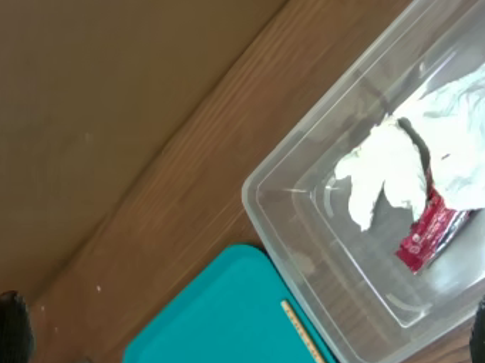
Figure out the distance from the fingertips to the red wrapper.
Options: 32.0 cm | 55.1 cm | 94.9 cm
Answer: 32.0 cm
